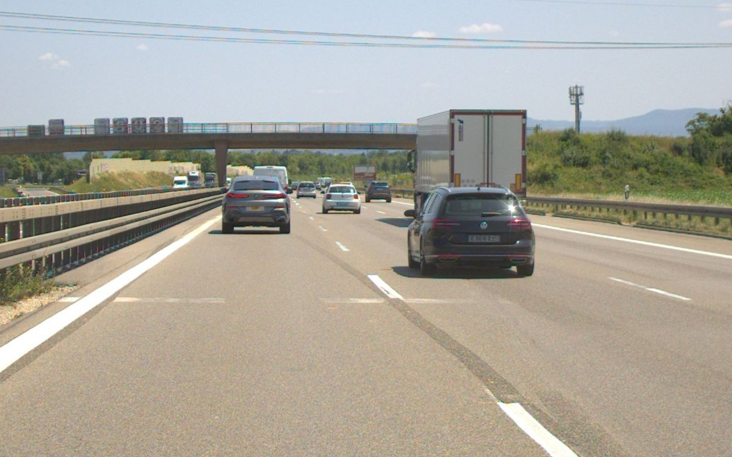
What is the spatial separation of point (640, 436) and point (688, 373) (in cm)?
400

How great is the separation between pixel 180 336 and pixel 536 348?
3.42 m

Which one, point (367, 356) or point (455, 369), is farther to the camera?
point (367, 356)

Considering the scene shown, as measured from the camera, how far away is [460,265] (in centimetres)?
3022

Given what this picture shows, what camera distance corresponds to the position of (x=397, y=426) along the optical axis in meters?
12.0

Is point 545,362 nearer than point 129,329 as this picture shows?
Yes

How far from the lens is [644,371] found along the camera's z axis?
51.2ft

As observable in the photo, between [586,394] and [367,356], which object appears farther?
[367,356]

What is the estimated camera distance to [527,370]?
15635 mm

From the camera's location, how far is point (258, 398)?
13640mm

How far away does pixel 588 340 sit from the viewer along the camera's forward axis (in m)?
18.3

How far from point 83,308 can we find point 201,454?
39.7 feet

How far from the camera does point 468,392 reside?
14.0m

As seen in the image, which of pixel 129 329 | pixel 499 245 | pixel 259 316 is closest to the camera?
pixel 129 329

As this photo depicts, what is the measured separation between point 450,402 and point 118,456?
128 inches

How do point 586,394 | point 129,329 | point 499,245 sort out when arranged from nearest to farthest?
point 586,394 → point 129,329 → point 499,245

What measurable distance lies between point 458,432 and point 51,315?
10145mm

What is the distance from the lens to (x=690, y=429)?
12.0 metres

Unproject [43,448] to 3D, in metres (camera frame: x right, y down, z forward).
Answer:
(-1.80, 1.22, 11.00)

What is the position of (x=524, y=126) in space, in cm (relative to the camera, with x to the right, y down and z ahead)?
(527, -335, 6569)

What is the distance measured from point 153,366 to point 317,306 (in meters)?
7.48

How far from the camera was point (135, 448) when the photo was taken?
11044 mm

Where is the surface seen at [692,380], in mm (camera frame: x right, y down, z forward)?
(2458, 1138, 14989)
